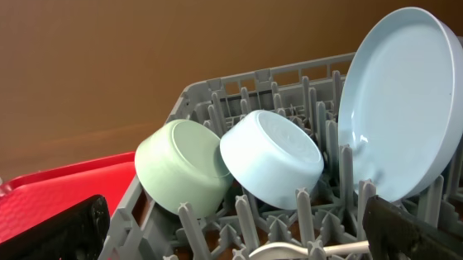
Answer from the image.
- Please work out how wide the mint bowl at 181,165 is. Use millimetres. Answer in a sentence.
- The estimated width of the mint bowl at 181,165 is 107 mm.
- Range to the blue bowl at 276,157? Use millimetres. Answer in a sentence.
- The estimated depth of the blue bowl at 276,157 from the camera is 255 mm.
